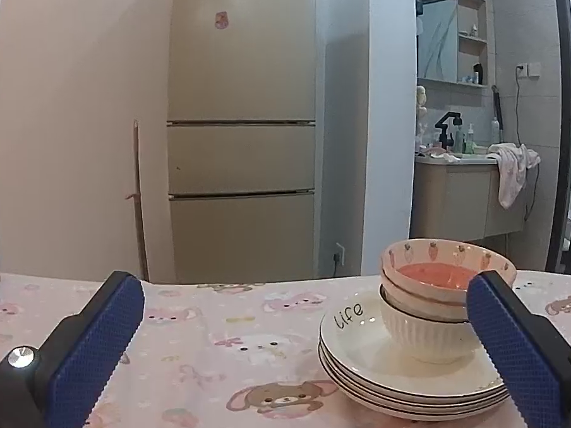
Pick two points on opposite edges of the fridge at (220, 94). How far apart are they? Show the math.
Real size ≈ 51.4 cm
Edge pixels: (168, 94), (315, 94)
Apparent size = 315 − 168 = 147 px
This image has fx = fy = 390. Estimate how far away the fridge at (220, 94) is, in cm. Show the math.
Distance from the camera = focal length × real size ÷ apparent size = 390 × 51.4 ÷ 147 = 136.4 cm
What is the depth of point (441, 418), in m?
0.222
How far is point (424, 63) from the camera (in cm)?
215.4
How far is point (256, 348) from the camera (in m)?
0.370
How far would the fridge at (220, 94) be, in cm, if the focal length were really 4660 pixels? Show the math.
Distance from the camera = focal length × real size ÷ apparent size = 4660 × 51.4 ÷ 147 = 1629.4 cm
